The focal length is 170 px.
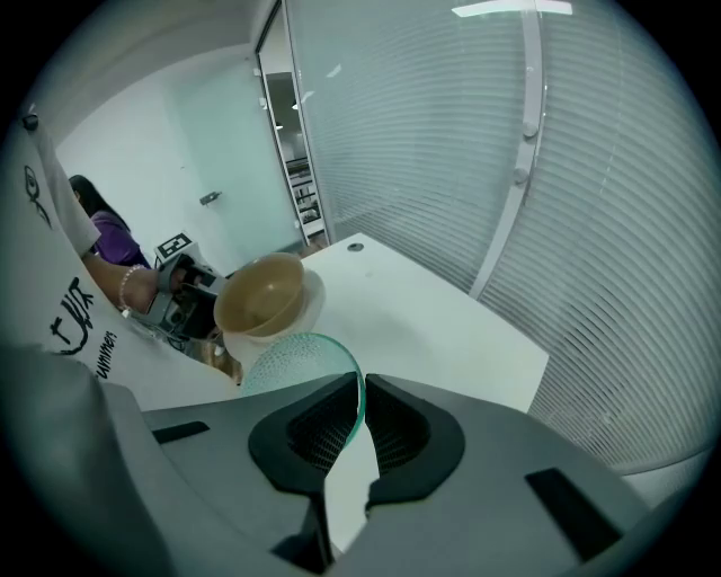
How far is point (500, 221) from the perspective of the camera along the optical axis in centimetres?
32.5

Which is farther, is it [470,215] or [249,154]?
[249,154]

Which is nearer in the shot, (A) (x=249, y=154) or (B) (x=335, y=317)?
(B) (x=335, y=317)

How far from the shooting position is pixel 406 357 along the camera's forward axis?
0.35 metres

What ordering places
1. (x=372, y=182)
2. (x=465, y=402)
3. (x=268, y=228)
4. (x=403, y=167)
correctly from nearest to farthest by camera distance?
(x=465, y=402), (x=403, y=167), (x=372, y=182), (x=268, y=228)

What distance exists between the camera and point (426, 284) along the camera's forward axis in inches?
19.47

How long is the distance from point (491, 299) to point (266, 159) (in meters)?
2.25

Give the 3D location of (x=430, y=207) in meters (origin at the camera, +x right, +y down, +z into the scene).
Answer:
(0.225, -0.263, 0.497)

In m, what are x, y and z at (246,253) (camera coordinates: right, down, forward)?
(-1.400, -0.442, 1.822)

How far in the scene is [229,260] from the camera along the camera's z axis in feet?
5.69

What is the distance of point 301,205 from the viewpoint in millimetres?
2182

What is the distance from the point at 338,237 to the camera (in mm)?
1223

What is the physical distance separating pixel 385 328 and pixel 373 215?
570 mm

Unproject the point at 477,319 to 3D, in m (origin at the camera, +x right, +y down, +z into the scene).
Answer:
(0.300, 0.078, 0.389)

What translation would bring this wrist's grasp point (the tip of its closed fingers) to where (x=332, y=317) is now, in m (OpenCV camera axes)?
(-0.069, 0.022, 0.344)

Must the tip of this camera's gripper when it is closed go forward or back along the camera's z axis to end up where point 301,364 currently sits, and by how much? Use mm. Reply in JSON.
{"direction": "forward", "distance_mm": 27}

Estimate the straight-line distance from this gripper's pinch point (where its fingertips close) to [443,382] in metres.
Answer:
0.30

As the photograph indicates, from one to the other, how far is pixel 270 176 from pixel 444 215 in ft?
6.43

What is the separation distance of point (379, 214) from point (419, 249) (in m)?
0.25

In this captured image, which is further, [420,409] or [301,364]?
[301,364]

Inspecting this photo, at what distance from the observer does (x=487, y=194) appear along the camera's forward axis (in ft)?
1.10

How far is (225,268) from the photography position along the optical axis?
174.9 cm

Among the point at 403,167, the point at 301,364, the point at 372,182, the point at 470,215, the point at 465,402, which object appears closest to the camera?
the point at 465,402

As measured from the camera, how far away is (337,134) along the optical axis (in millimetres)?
643

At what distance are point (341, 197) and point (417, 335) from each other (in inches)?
33.94

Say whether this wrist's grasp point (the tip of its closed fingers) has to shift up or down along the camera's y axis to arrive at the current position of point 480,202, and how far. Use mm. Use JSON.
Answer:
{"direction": "up", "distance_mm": 278}

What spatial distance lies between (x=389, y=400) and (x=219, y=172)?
221.9 cm
